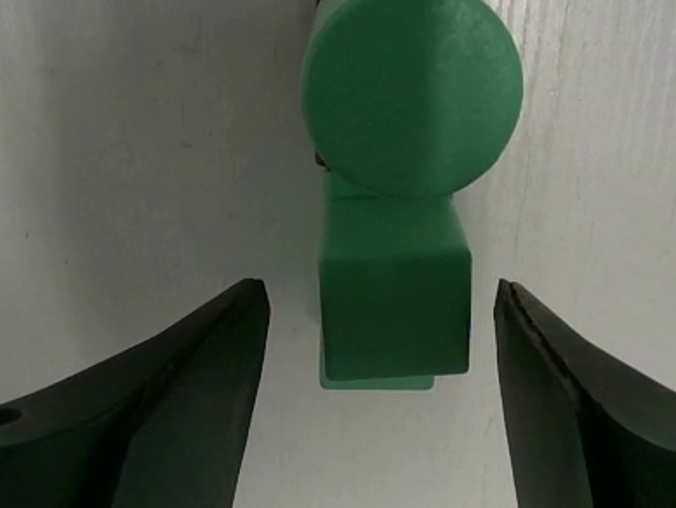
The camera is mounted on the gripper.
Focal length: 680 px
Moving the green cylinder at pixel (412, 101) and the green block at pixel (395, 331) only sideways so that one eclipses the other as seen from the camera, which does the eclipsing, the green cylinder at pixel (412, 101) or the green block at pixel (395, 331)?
The green cylinder.

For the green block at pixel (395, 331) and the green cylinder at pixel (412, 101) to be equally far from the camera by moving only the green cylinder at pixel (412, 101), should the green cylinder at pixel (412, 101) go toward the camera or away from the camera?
Away from the camera.

